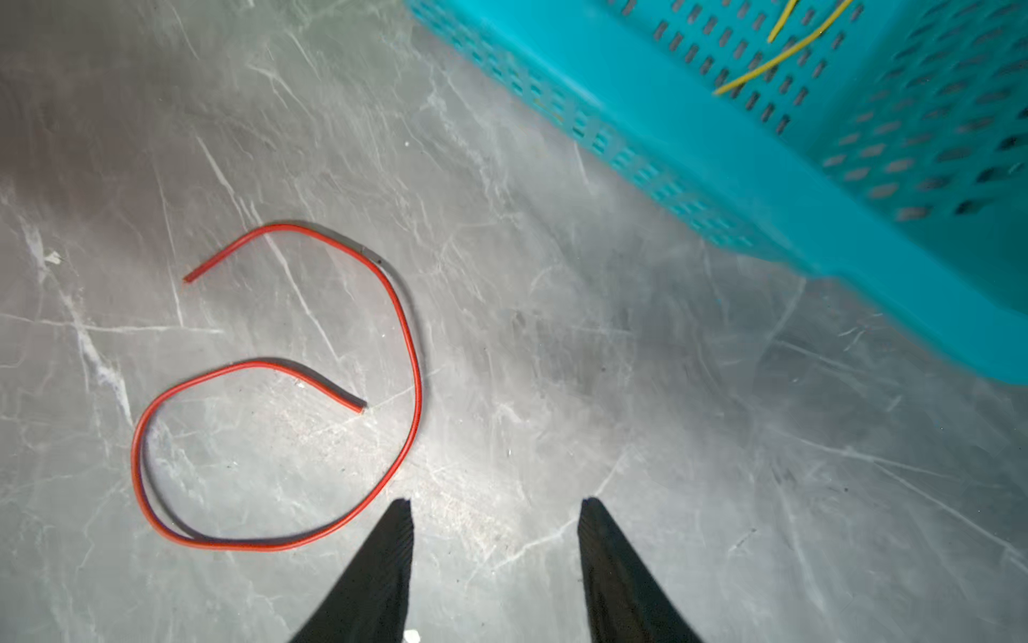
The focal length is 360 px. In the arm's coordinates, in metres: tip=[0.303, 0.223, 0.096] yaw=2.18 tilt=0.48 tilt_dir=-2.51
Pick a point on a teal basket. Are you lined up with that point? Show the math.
Teal basket: pixel (851, 168)
Spot straight below the gripper: (507, 428)
Offset right in the image ~ 0.140 m
Offset up in the image ~ 0.107 m
Image right, in the arm's axes = (cos(yaw), sin(yaw)) = (cos(2.18), sin(2.18)) = (-0.572, 0.820)
Image up, in the arm's axes = (-sin(yaw), cos(yaw)) = (-0.820, -0.572)
Move = offset right * image right + offset up * image up = 0.140 * (-0.572, 0.820) + 0.107 * (-0.820, -0.572) = (-0.168, 0.054) m
New position = tip + move = (0.303, 0.223) + (-0.168, 0.054) = (0.135, 0.277) m
Distance to move = sqrt((-0.168)**2 + 0.054**2) = 0.176 m
Lined up (within 0.02 m)? 0.176 >= 0.02, so no
